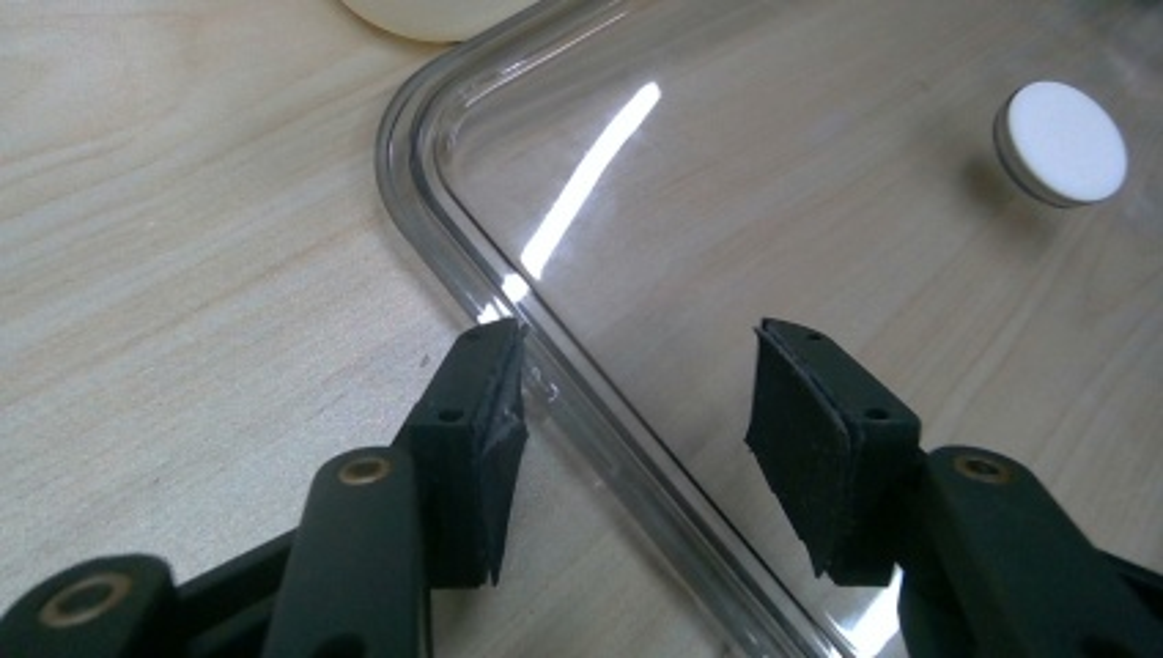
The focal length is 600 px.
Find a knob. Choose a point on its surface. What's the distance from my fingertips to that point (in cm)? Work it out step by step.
Where the fingertips would meet: at (632, 368), depth ≈ 11.4 cm
Knob: at (1057, 138), depth ≈ 16.0 cm
Ahead = object depth - fingertip depth = 16.0 - 11.4 = 4.6 cm
Right of the fingertips ≈ 12.0 cm
Down from the fingertips ≈ -5.9 cm
Straight-line distance = sqrt(ahead^2 + right^2 + down^2) = sqrt(4.6^2 + 12.0^2 + (-5.9)^2) = 14.1 cm
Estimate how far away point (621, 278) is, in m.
0.131
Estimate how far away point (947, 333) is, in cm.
14.9
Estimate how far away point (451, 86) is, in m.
0.139
